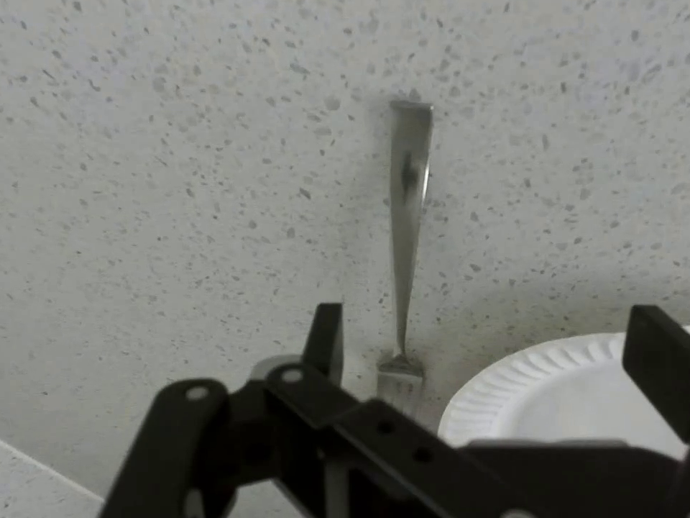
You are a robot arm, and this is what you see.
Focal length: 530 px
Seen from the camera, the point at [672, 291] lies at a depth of 22.0 cm.
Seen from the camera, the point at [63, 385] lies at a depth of 37.1 cm.
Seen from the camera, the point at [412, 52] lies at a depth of 18.6 cm.
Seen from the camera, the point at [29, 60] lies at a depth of 22.6 cm.
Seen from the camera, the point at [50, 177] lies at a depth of 26.1 cm.
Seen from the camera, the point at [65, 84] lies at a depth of 22.8 cm.
